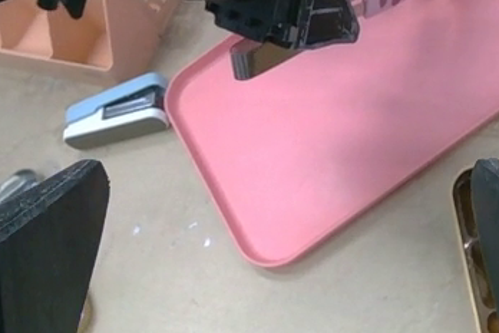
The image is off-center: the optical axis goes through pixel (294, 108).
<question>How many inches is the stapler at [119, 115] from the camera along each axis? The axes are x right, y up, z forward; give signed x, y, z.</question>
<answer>(-6.2, -0.2, 22.2)</answer>
